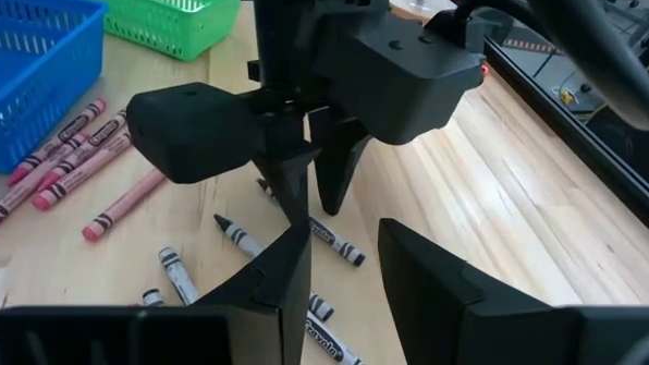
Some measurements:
Which edge of the pinkish-red crayon near x=48, y=197, right or left as the camera sees it, should a person grab to hold it at the end farthest from the gripper?
left
Would the part of the blue basket near x=36, y=26 be in the half of this photo touching the neighbouring image if the neighbour went on the left?
yes
